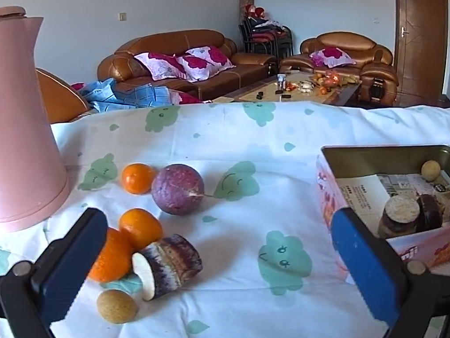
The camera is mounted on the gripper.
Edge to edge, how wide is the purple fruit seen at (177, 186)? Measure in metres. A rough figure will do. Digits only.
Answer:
0.05
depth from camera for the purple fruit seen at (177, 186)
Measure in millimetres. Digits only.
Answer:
246
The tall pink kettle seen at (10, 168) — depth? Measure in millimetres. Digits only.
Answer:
219
